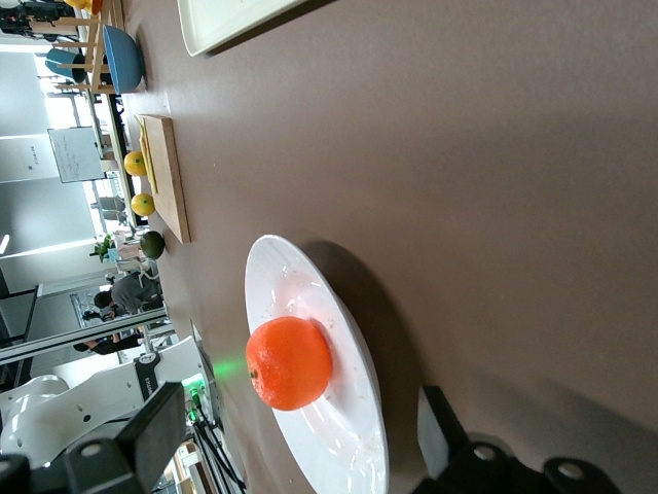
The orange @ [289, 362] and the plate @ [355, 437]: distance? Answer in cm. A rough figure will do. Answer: around 8 cm
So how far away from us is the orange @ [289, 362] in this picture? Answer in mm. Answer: around 297 mm
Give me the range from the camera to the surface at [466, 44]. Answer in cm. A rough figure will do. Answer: around 16 cm
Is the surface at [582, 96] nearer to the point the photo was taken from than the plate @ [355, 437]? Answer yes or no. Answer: yes
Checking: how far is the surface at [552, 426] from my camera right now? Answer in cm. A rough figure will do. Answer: around 16 cm
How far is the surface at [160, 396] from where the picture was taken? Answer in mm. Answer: around 134 mm
